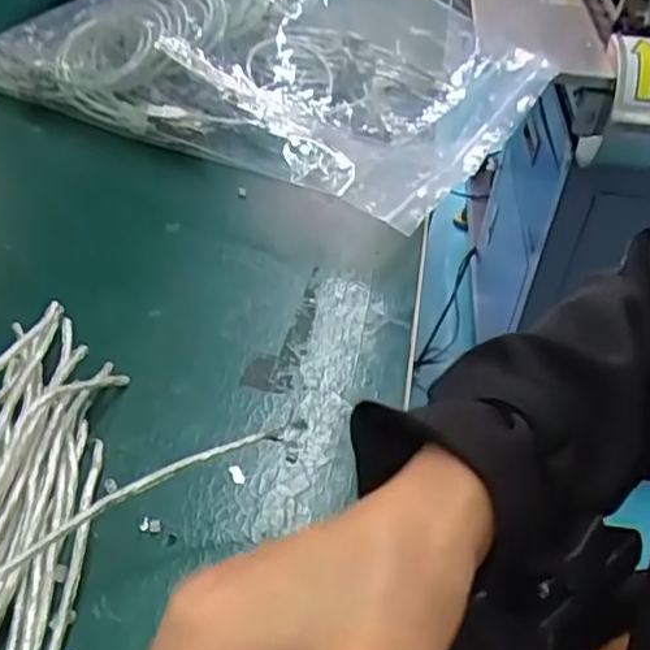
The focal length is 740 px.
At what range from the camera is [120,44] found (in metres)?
0.679

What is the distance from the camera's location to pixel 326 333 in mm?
448

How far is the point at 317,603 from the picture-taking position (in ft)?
0.629

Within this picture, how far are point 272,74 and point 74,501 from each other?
426 millimetres

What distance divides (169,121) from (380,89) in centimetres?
21.4

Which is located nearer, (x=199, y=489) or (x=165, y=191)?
(x=199, y=489)

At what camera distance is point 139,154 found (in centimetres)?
61.3

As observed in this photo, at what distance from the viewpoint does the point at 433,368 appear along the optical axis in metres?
1.576

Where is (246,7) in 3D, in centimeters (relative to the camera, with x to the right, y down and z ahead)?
(-7.4, -29.9, 70.9)

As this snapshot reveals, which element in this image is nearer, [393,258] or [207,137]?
[393,258]

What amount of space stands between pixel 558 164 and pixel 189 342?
892 millimetres

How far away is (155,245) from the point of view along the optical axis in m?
0.506

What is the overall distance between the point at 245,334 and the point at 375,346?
77 mm

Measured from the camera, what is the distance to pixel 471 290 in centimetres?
173.9

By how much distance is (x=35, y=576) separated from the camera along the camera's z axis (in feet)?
0.993

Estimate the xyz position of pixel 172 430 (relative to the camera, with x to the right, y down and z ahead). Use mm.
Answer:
(-79, 55, 379)

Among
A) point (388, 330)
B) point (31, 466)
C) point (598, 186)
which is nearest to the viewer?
point (31, 466)

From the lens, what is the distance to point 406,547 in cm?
20.5

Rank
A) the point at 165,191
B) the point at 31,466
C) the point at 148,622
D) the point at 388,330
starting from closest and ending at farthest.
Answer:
1. the point at 148,622
2. the point at 31,466
3. the point at 388,330
4. the point at 165,191

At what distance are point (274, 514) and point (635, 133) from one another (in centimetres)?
66.1

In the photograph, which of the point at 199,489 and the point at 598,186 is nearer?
the point at 199,489

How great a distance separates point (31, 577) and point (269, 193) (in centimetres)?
32.7

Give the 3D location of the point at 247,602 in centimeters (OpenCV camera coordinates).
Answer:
(-2.1, 7.4, 19.5)
